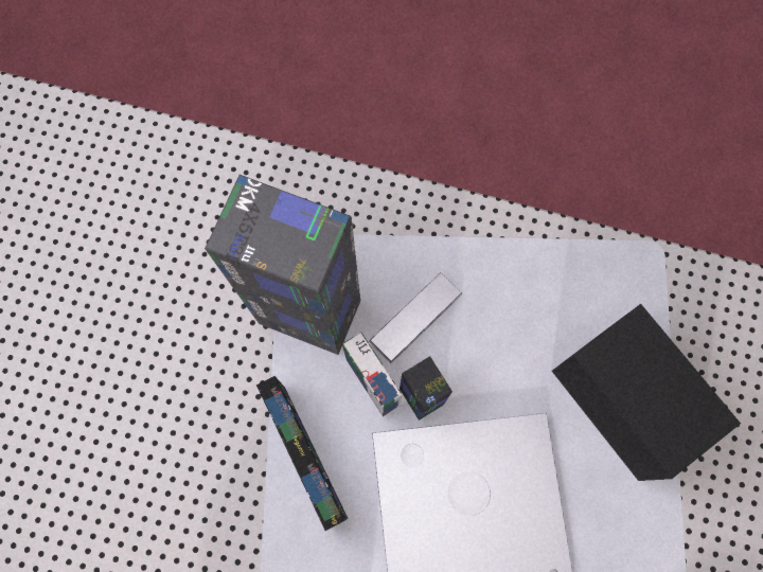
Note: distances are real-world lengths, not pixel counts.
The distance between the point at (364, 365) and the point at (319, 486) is 0.083 m.
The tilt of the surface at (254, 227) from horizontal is 0°.
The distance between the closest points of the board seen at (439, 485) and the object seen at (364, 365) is 0.011 m.
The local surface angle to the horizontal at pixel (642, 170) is 0°.
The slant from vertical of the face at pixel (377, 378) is 90°.
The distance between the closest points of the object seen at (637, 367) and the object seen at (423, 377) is 0.084 m.
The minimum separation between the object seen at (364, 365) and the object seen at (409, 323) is 0.007 m.
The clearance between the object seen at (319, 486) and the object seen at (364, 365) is 0.049 m.
